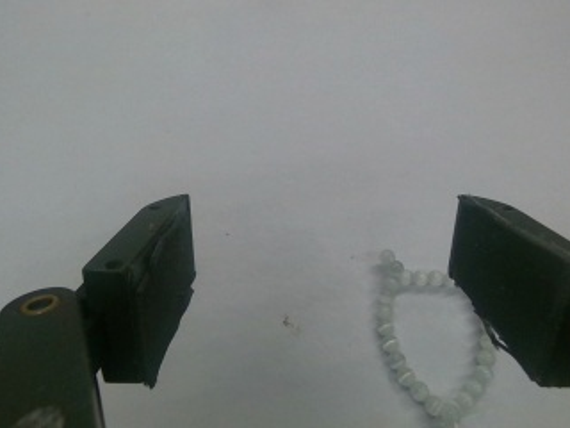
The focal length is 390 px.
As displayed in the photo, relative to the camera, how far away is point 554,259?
70mm

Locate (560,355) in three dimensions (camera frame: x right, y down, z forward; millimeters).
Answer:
(51, 26, 71)

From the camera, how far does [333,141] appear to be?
0.632 feet

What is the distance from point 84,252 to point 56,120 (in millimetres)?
86

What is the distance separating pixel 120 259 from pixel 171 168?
0.392ft

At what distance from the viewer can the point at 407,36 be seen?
24.3 cm

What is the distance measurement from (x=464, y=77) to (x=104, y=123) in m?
0.20

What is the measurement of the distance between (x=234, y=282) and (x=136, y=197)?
62 millimetres

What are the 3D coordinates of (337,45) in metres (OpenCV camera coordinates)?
(0.032, -0.103, 0.237)

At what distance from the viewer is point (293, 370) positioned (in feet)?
0.43

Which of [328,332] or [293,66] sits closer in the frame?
[328,332]

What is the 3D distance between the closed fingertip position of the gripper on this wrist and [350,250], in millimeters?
52

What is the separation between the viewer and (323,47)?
23.6cm

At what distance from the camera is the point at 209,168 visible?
0.18 metres

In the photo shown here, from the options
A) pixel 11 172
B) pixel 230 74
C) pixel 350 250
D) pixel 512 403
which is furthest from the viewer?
pixel 230 74

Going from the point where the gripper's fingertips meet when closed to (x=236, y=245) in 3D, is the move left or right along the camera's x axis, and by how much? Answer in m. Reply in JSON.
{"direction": "left", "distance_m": 0.030}

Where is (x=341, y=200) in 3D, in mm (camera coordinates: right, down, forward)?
(25, -6, 173)

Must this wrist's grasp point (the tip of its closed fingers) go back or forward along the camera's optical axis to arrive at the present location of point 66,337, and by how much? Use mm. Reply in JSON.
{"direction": "back", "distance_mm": 54}

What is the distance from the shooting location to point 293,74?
0.728ft

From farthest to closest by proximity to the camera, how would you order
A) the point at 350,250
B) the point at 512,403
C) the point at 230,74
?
the point at 230,74 → the point at 350,250 → the point at 512,403

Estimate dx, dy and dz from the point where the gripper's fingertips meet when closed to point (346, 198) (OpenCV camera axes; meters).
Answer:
(0.018, -0.009, 0.062)

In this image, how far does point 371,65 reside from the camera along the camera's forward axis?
0.23 meters

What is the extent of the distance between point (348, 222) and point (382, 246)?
1.8cm

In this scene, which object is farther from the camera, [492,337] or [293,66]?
[293,66]

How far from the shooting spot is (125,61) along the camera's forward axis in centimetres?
22.8

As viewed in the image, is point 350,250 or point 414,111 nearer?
point 350,250

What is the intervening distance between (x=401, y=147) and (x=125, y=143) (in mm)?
137
